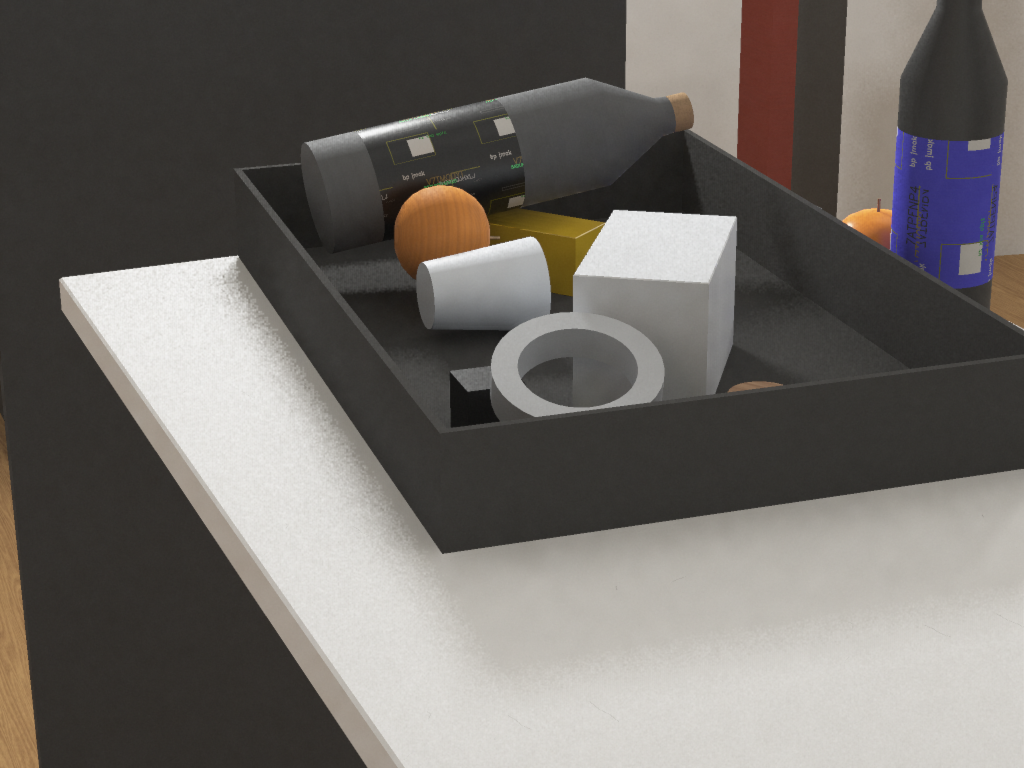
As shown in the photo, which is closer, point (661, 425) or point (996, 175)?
point (661, 425)

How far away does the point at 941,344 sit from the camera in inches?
56.32

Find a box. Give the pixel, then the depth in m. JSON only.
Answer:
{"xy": [660, 299], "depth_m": 1.363}

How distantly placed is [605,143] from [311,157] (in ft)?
0.751

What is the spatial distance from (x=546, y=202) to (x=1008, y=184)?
8.854 feet

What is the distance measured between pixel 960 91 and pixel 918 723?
59.2cm

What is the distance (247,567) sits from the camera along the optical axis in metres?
1.225

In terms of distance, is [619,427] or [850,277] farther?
[850,277]

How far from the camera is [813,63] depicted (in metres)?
3.491

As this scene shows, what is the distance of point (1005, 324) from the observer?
134.8cm

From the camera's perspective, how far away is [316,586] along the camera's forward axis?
117.2 cm

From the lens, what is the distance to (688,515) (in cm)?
125.3

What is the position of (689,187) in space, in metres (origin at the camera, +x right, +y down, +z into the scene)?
(0.154, -0.171, 1.827)

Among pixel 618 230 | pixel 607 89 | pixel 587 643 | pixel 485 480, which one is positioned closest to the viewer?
pixel 587 643

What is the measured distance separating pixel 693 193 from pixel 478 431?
68.2 centimetres

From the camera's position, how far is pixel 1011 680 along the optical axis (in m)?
1.067

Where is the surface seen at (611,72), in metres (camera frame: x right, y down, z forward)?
(0.102, -0.320, 2.160)

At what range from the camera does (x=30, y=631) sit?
2.115 metres
